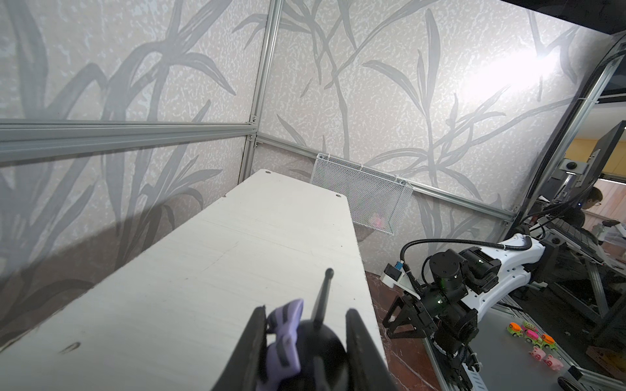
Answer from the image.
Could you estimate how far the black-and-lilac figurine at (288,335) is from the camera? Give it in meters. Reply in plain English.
Looks like 0.078 m.
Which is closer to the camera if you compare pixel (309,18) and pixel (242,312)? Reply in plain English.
Pixel (242,312) is closer.
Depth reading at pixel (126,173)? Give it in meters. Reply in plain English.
Close to 0.378 m.
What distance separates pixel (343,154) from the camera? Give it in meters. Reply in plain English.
It's about 0.838 m away.
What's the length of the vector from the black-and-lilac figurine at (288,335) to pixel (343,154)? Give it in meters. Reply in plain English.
My estimate is 0.794 m.
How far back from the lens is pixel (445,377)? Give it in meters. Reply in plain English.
It's roughly 0.560 m from the lens.
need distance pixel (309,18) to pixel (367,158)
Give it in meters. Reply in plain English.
They're about 0.482 m apart.
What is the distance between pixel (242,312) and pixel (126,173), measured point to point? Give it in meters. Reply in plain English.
~0.368 m
